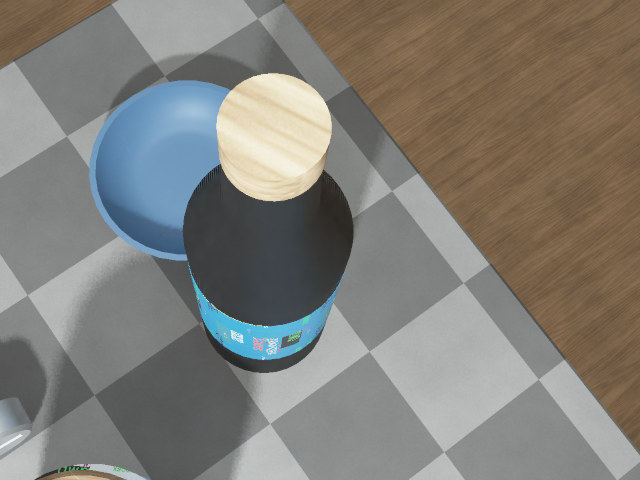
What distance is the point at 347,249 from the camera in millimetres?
340

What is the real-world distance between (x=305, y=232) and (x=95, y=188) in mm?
194

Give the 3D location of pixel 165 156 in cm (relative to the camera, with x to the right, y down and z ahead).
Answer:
(-7.7, -4.2, 49.1)

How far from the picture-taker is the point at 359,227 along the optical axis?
492mm

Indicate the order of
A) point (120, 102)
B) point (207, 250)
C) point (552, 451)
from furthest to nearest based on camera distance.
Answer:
1. point (120, 102)
2. point (552, 451)
3. point (207, 250)

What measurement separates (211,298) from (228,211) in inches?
2.42

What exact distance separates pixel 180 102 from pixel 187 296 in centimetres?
9.8

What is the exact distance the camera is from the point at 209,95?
489 millimetres

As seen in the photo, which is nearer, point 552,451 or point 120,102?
point 552,451

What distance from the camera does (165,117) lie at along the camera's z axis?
1.618 ft

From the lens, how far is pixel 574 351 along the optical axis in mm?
1350

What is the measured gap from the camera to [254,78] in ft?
0.848

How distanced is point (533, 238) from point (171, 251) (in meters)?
1.000

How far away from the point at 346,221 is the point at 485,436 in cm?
17.8

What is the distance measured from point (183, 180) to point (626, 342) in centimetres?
101.5

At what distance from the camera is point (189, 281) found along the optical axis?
0.478m

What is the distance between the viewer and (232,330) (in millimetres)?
381

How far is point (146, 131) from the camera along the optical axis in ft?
1.612

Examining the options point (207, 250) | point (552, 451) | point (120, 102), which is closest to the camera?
point (207, 250)

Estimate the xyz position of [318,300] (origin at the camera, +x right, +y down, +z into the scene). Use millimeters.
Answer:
(-1, 21, 344)

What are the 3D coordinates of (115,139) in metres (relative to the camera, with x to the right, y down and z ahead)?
(-0.101, -0.049, 0.482)

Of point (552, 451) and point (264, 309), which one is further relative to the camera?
point (552, 451)

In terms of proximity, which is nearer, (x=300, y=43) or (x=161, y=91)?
(x=161, y=91)
